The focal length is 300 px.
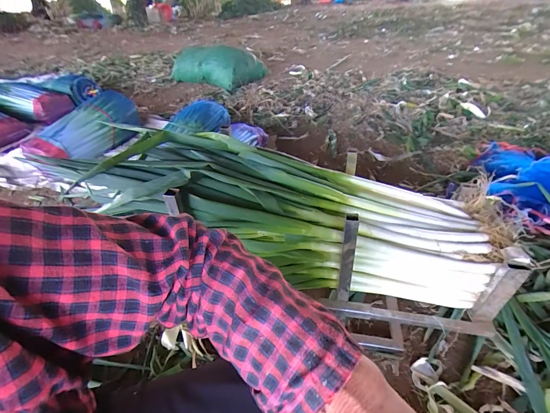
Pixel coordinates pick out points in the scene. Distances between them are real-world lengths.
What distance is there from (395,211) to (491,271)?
0.701ft

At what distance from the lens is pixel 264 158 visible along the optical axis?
66.6cm

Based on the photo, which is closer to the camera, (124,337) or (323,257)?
(124,337)

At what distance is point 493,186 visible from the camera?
3.738 feet

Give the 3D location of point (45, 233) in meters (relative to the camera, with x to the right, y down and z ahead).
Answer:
(-0.165, 0.020, 0.215)

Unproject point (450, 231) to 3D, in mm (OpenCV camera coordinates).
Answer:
(385, 55, 657)

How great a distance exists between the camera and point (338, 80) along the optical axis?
2353 millimetres

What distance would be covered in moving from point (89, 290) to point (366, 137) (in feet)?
5.496

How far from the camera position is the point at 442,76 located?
7.651ft

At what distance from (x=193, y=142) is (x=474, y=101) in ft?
5.898

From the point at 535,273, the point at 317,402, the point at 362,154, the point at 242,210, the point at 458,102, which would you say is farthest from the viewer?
the point at 458,102

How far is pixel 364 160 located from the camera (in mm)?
1497

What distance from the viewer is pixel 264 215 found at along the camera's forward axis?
611mm

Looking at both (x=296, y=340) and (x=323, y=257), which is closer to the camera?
(x=296, y=340)

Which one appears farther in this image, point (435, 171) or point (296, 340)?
point (435, 171)

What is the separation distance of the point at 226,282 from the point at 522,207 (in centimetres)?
120.6

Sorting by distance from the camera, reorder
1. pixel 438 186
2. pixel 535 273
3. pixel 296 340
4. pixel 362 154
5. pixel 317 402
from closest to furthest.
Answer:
pixel 317 402 < pixel 296 340 < pixel 535 273 < pixel 438 186 < pixel 362 154

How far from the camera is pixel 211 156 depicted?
27.08 inches

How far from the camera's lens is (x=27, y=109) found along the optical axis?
1823 mm

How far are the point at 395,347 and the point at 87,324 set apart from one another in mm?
742

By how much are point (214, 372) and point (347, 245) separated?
0.349 meters

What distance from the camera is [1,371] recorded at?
17.3cm

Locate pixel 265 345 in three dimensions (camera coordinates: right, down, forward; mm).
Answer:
(-8, 118, 253)
